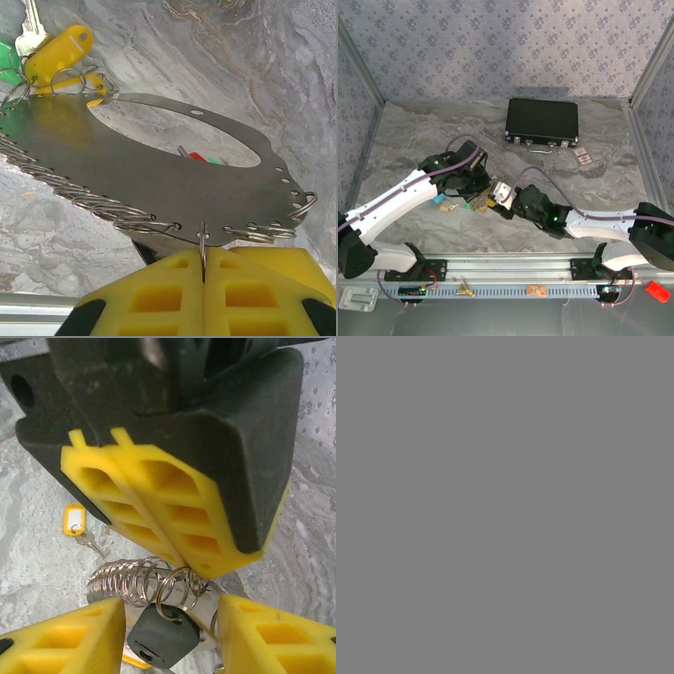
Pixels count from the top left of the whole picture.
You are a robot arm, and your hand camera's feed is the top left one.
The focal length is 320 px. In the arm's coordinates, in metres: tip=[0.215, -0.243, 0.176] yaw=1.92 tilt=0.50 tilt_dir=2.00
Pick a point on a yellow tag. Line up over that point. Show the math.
Yellow tag: pixel (56, 47)
Where the gripper would land: (92, 118)
Error right in the image ≈ -0.017 m
Error up in the image ≈ 0.051 m
Image right, in the arm's axes = (cos(yaw), sin(yaw)) = (cos(1.92), sin(1.92)) = (-0.342, 0.940)
Image up, in the arm's axes = (-sin(yaw), cos(yaw)) = (-0.940, -0.342)
Move = error right × image right + error up × image up = -0.017 × (-0.342, 0.940) + 0.051 × (-0.940, -0.342) = (-0.042, -0.033) m
Target = tip + move = (0.215, -0.243) + (-0.042, -0.033) = (0.173, -0.276) m
Length of the move = √((-0.042)² + (-0.033)²) = 0.053 m
Lined up before moving (within 0.02 m)? 0.053 ≥ 0.02, so no
